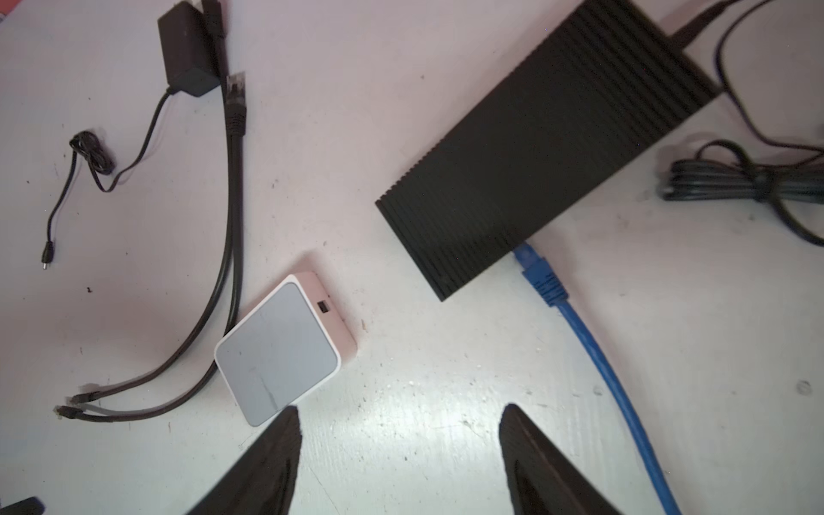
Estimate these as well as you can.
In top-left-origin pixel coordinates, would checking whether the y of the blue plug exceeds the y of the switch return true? yes
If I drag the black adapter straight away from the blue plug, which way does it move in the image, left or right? left
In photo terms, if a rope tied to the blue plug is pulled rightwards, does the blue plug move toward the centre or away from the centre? away from the centre
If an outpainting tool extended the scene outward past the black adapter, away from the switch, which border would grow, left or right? left
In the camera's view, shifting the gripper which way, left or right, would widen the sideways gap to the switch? left
